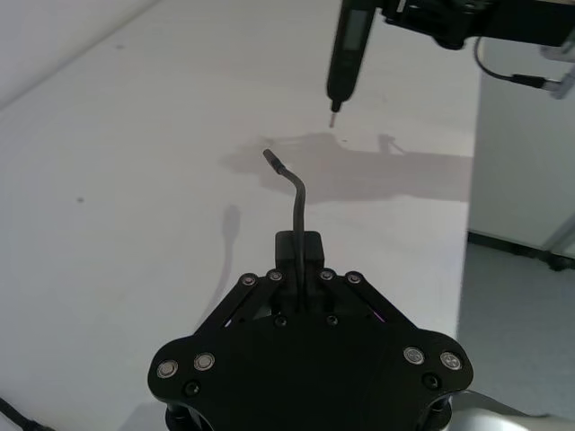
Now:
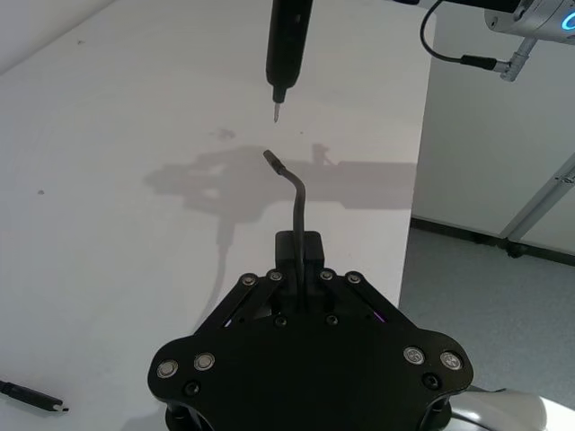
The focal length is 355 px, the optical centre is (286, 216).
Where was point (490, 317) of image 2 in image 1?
[531, 334]
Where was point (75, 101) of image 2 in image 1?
[114, 105]
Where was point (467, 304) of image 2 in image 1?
[505, 319]
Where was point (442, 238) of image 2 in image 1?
[478, 248]
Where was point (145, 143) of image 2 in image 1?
[184, 148]
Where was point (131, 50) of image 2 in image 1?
[170, 53]
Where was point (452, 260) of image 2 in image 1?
[489, 272]
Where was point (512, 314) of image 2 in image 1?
[555, 332]
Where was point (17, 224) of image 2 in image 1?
[56, 230]
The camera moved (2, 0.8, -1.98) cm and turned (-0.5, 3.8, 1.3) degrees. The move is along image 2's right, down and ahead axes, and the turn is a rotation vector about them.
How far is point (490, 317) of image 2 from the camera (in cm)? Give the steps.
Match in image 1: (531, 334)
Lens distortion: small
Corrected for the turn = (531, 334) rotated by (0.5, -3.8, -1.3) degrees = (500, 321)
Shift in x = 500 − 490 = 10 px
Pixels from centre = 500 − 286 = 214 px
Depth = (focal length × move right − pixels from centre × move ahead) / shift = (355 × 2 − 214 × (-1.98)) / 10 = (710 − (-423.72)) / 10 = 1133.72 / 10 = 113.4 cm
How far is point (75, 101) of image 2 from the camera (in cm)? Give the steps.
Match in image 1: (114, 105)
Lens distortion: small
Corrected for the turn = (114, 105) rotated by (0.5, -3.8, -1.3) degrees = (81, 102)
Shift in x = 81 − 75 = 6 px, too small to triangulate
Estimated depth ≈ 43.8 cm
